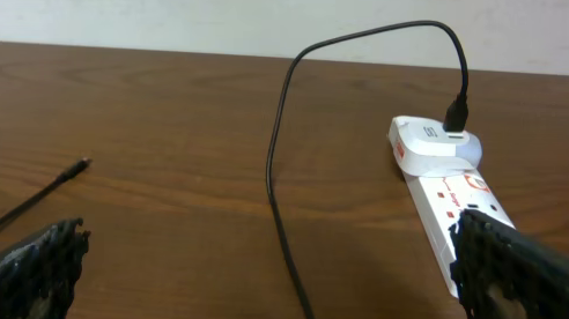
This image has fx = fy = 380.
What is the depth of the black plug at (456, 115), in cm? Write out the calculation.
True size ~ 3.6 cm
Edge pixels: (452, 132), (461, 95)
Apparent size = sqrt((461 - 452)**2 + (132 - 95)**2) = 38 px
Depth = focal length * true size / apparent size = 380 * 3.6 / 38 = 36.0 cm
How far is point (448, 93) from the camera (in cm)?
52.1
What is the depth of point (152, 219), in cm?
31.7
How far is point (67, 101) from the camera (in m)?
0.48
